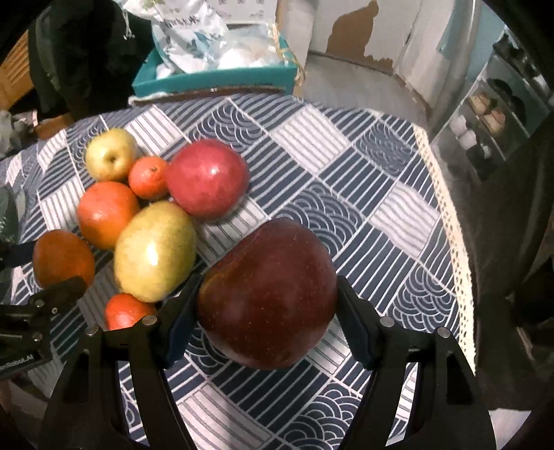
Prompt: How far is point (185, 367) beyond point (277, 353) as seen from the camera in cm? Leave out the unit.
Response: 6.5

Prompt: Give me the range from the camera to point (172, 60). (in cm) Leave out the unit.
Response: 34.1

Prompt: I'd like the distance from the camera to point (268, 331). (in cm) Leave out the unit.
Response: 7.3

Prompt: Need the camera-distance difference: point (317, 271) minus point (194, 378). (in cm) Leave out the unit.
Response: -5.2

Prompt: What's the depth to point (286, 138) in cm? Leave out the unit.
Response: 23.6

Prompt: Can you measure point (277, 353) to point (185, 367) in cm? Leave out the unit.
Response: 11.8

